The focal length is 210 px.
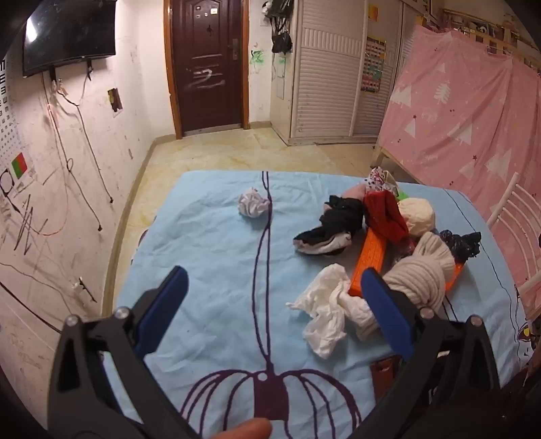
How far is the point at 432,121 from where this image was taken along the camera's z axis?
3.557ft

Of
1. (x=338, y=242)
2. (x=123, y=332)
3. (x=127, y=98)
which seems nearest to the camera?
(x=123, y=332)

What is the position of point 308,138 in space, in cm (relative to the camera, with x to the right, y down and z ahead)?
(36.3, -78.6, 206.3)

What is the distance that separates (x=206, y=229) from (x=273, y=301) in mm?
113

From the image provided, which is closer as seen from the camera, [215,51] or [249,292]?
[249,292]

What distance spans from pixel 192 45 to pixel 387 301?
2499 mm

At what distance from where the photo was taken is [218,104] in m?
2.115

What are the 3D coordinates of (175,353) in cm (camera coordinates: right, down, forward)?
(-8.0, 11.4, 12.7)

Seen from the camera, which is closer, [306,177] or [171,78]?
[306,177]

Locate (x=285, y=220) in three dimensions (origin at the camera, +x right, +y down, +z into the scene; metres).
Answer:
(0.014, 0.008, 0.249)

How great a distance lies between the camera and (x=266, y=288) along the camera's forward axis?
0.183m

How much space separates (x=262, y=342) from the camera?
0.471 feet

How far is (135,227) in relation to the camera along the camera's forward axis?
1197mm

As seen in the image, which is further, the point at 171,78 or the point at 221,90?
the point at 221,90

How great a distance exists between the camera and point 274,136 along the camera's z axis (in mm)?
2227

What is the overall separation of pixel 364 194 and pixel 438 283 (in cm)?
12.8

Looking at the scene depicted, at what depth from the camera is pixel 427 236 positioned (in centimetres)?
16.2

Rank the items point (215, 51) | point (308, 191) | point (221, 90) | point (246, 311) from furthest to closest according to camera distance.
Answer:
1. point (221, 90)
2. point (215, 51)
3. point (308, 191)
4. point (246, 311)

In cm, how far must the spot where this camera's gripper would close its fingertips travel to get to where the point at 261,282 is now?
6.5

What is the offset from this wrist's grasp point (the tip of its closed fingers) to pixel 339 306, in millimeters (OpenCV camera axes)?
(51, 37, 13)

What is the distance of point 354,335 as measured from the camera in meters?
0.147

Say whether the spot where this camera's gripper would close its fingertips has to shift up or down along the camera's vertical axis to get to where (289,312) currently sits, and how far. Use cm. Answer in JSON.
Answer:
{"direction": "down", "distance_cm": 5.1}

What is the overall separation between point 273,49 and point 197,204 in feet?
6.381

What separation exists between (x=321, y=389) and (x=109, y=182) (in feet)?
4.752

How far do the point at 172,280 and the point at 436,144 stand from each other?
1.683 m

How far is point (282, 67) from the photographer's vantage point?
1.668m

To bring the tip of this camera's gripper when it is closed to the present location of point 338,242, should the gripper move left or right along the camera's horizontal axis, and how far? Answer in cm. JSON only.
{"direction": "right", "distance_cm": 6.2}
